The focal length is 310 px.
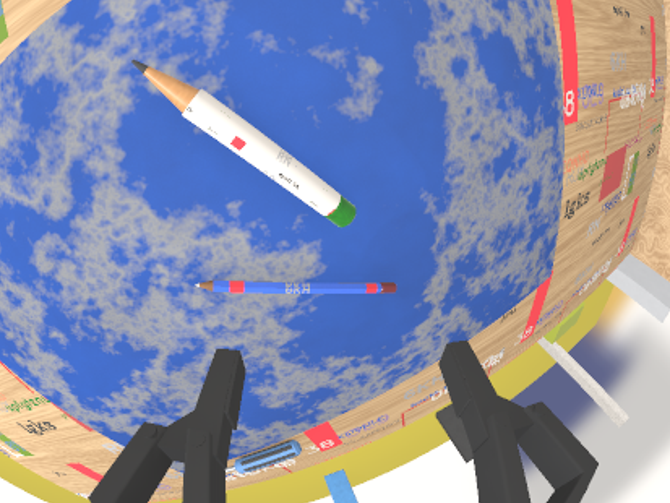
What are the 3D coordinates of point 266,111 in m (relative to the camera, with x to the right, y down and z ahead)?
(-0.030, -0.062, 0.125)

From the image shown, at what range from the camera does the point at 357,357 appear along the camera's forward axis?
0.238 metres

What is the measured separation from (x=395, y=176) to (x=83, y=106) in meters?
0.161

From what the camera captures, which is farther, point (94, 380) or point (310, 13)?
point (94, 380)

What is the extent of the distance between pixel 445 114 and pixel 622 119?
0.979ft

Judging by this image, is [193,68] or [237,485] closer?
[193,68]

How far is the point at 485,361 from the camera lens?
13.75 inches

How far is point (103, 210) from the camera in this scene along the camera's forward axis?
118 mm

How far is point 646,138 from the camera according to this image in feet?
0.925

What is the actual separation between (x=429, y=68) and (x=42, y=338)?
286 millimetres

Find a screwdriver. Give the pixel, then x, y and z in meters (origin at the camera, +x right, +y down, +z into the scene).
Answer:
(266, 456), at (-0.067, 0.210, 0.264)

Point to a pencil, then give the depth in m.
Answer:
(299, 288), 0.174 m

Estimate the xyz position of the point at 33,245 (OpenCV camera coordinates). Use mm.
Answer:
(-159, -1, 109)

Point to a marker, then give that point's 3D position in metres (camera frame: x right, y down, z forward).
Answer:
(252, 145), at (-0.034, -0.043, 0.119)

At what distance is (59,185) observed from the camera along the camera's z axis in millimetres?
103

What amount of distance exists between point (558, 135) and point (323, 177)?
20.6cm

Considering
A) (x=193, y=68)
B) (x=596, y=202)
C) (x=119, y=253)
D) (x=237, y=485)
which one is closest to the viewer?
(x=193, y=68)

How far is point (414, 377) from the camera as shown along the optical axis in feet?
0.966

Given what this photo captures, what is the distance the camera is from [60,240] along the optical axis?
11.5 centimetres

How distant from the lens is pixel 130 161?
114mm
